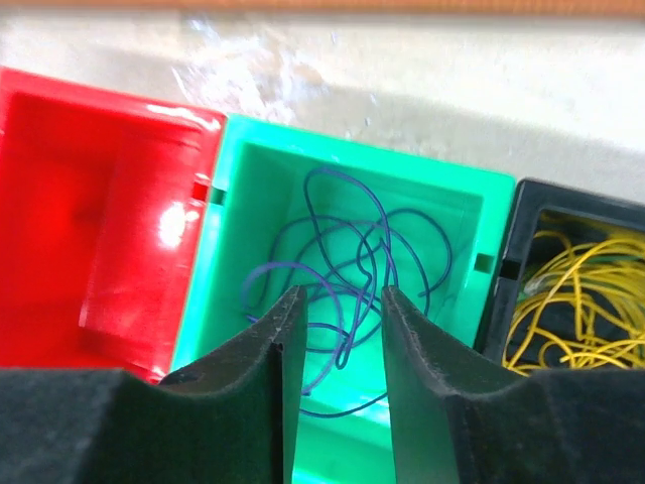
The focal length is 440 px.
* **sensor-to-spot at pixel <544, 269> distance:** 21.2 cm
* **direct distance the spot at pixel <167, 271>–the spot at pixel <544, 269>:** 22.0 cm
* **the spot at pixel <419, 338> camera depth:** 9.4 cm
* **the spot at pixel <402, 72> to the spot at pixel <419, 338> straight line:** 19.7 cm
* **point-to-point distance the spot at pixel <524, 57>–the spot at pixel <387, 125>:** 8.3 cm
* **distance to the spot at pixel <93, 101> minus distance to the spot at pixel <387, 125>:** -4.7 cm
